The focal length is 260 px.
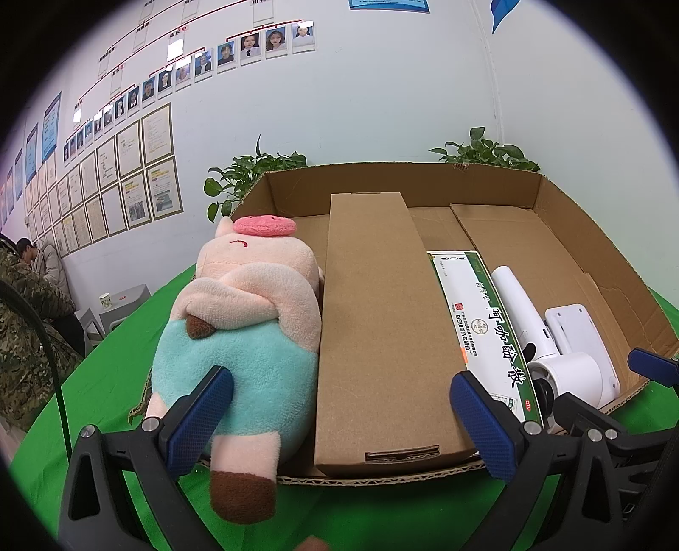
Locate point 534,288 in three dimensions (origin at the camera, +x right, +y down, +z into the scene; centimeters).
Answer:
(21.9, -0.5, 24.0)

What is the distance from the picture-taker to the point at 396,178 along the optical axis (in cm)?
34.4

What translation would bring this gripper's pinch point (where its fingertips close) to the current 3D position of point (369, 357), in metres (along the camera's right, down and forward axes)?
(0.015, 0.000, 0.006)

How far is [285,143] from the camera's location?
39.81 inches

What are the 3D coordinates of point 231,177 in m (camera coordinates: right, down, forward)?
(-0.429, -0.446, 0.882)

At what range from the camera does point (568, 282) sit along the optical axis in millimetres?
240

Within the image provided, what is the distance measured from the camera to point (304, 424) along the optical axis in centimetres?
11.4

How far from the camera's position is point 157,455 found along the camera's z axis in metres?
0.049

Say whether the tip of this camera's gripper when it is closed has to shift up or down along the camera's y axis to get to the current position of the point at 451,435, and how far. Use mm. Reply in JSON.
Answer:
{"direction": "down", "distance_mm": 31}

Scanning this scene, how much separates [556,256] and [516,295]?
0.576ft

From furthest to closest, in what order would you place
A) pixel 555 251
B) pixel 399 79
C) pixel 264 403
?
1. pixel 399 79
2. pixel 555 251
3. pixel 264 403

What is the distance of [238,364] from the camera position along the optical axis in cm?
11.0

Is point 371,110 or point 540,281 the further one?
point 371,110

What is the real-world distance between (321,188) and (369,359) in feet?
0.944

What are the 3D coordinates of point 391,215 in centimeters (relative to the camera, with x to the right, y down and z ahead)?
(4.8, -7.5, 24.4)

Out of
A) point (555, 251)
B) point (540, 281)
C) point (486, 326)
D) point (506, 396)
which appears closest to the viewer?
point (506, 396)

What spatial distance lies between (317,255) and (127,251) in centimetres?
167.2

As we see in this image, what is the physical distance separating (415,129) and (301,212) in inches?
36.22

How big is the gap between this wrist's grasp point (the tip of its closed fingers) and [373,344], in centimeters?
2.2

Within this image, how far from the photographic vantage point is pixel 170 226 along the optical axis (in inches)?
46.52

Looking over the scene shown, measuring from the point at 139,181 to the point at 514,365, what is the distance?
5.640 feet

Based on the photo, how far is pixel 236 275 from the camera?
0.134 meters

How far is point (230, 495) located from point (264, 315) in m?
0.088

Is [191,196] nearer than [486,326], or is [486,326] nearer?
[486,326]

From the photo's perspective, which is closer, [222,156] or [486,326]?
[486,326]

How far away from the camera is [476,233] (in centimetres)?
31.4

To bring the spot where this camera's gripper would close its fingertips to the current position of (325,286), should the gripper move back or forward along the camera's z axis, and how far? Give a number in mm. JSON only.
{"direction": "forward", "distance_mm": 47}
